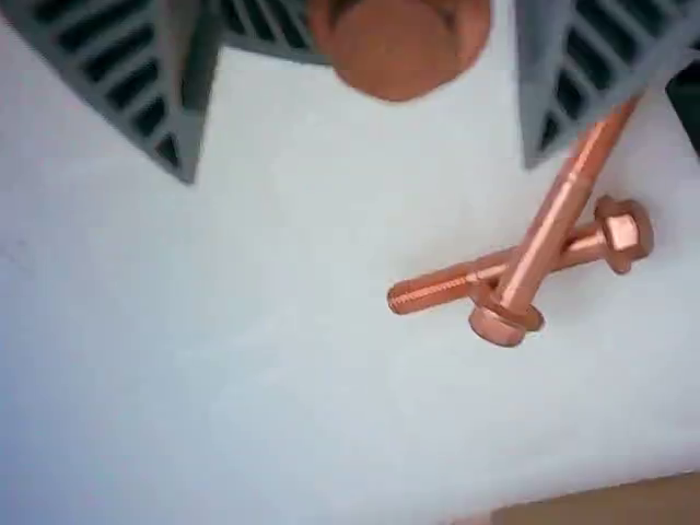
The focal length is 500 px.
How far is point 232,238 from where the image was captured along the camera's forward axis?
0.219 m

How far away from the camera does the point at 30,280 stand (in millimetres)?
221

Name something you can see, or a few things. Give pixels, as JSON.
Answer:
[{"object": "copper bolt", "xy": [399, 45]}]

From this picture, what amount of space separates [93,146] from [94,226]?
0.037 m

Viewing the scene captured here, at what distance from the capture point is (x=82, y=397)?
207 mm

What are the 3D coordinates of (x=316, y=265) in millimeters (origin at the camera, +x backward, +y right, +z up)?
(-214, -9, -4)

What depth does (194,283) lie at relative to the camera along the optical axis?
0.723 ft

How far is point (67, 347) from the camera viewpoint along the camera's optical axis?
0.213 meters

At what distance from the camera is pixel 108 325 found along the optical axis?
218 mm

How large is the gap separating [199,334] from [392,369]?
8.5 cm

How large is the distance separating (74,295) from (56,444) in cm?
6.2

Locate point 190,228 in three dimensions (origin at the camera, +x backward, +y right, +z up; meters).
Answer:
(-0.222, -0.066, 0.013)

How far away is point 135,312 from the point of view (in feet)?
0.720

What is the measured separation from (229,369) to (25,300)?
3.70 inches

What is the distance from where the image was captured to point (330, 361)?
0.211 m
